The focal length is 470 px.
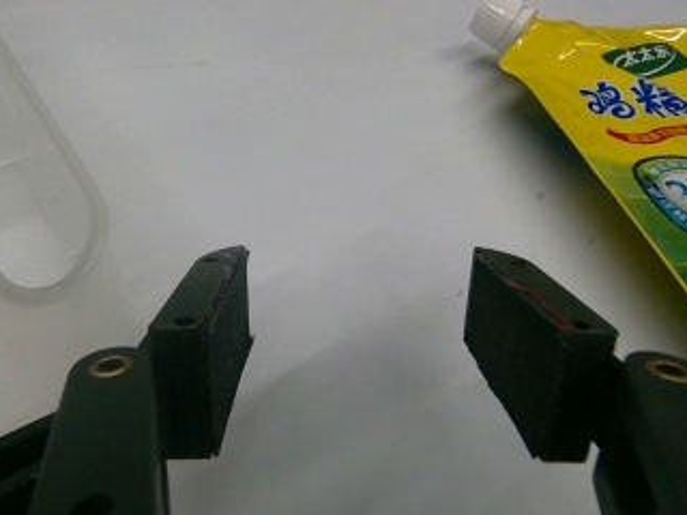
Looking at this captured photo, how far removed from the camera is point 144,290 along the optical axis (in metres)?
0.130

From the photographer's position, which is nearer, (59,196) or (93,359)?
(93,359)

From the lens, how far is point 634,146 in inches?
6.40

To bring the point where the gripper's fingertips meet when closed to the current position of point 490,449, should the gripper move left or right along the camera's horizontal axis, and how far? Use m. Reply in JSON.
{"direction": "right", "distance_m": 0.032}

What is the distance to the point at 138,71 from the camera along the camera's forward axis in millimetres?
200

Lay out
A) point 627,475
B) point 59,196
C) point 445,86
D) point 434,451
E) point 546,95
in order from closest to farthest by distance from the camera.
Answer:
point 627,475 < point 434,451 < point 59,196 < point 546,95 < point 445,86

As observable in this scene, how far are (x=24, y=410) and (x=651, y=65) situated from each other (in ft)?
0.843

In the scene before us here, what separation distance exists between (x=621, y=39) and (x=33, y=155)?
0.249 metres

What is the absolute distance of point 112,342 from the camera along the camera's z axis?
0.120 metres

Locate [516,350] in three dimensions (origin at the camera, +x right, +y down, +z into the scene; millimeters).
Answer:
(29, 16, 81)

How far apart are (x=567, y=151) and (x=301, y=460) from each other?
14.7cm

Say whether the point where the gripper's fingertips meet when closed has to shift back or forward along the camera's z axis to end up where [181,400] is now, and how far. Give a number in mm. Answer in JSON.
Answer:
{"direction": "back", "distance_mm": 45}

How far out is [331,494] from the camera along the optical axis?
3.97 inches

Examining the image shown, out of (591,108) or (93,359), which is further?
(591,108)

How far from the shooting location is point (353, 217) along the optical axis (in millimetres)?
152

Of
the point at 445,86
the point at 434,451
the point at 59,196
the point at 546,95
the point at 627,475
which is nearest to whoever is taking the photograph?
the point at 627,475

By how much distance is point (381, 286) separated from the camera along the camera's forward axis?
0.446 feet

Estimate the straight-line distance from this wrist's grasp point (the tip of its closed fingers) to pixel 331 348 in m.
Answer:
0.019

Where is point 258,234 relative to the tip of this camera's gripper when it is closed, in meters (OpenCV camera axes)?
(-0.029, -0.015, 0.032)

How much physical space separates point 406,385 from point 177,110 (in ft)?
0.459

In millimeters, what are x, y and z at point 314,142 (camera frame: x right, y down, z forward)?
(-11, -43, 175)

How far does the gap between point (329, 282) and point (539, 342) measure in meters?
0.071

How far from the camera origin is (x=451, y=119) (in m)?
0.189

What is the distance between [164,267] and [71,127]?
0.084 metres

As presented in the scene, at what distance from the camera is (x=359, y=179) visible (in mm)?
164

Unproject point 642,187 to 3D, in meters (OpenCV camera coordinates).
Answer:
(0.089, -0.021, 0.145)

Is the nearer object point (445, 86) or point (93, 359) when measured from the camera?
point (93, 359)
